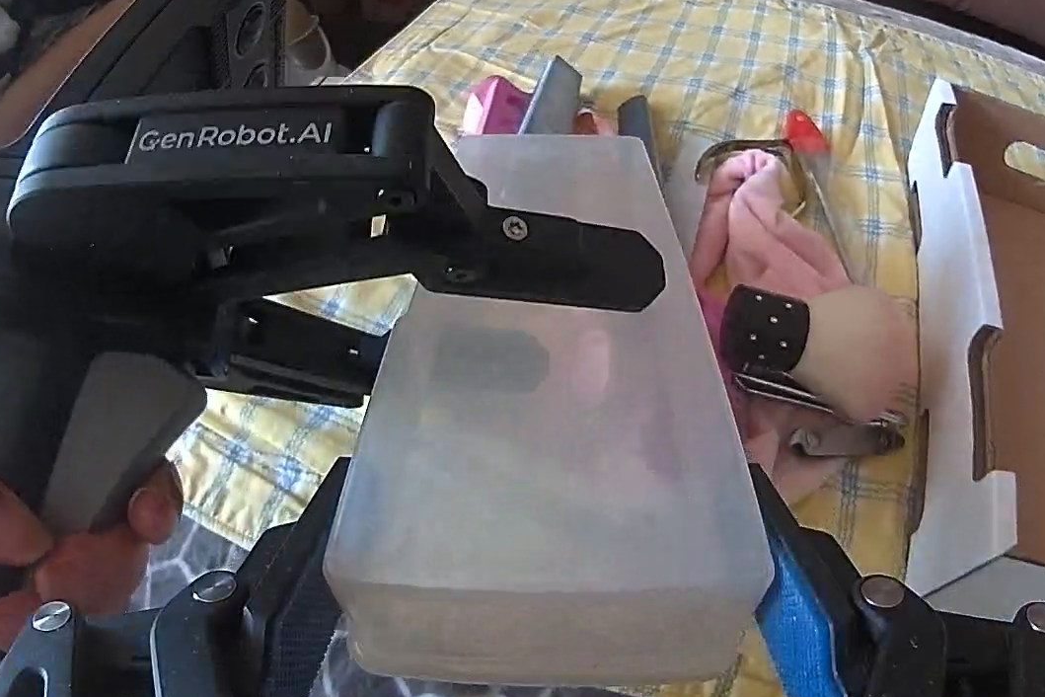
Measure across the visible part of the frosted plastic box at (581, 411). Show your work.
True size ≈ 7.1 cm
Opposite edges: (367, 411), (731, 411)
Apparent size = 731 - 367 = 364 px
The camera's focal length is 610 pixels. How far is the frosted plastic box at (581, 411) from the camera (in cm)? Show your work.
Depth = focal length × true size / apparent size = 610 × 7.1 / 364 = 11.9 cm
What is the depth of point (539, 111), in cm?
31.1
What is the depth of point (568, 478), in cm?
10.1
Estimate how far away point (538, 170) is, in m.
0.217
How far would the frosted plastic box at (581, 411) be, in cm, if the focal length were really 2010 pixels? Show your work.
Depth = focal length × true size / apparent size = 2010 × 7.1 / 364 = 39.2 cm
